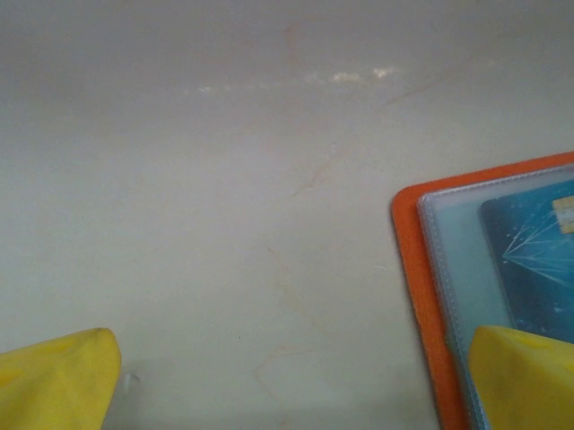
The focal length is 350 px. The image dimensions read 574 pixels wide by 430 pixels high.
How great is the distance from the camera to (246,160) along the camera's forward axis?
12.1cm

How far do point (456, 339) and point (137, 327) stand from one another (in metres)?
0.104

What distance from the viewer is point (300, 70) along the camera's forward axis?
125 millimetres

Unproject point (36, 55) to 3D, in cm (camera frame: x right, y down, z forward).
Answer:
(-8.9, -5.7, 12.4)

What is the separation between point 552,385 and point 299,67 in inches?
4.43

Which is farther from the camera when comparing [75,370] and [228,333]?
[228,333]

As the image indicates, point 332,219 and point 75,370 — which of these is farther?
point 332,219

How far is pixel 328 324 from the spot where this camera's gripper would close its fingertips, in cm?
2.5

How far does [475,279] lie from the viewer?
0.114m

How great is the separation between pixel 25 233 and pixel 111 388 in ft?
0.205

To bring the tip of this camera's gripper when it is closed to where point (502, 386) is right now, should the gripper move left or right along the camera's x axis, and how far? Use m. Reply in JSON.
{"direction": "right", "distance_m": 0.047}

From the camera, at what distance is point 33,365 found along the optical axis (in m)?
0.072

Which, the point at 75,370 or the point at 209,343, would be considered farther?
the point at 209,343

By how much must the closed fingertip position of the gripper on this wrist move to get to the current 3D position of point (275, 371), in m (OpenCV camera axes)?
(-0.005, 0.016, 0.020)

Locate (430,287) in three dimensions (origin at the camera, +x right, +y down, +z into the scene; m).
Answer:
(0.047, 0.024, 0.116)

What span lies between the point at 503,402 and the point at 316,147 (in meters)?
0.088

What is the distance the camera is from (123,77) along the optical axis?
0.123m

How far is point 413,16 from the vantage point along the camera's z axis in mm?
128

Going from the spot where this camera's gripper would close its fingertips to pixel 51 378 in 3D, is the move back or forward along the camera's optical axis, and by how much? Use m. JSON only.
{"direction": "back", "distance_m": 0.023}

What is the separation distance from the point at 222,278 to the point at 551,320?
0.104 meters

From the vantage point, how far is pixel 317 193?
0.120 m

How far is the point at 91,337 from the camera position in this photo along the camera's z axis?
8.5 centimetres

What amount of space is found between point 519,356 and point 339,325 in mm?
53

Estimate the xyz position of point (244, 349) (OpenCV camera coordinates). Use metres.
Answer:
(-0.014, 0.044, 0.114)

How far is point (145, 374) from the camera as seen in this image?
11.3 cm
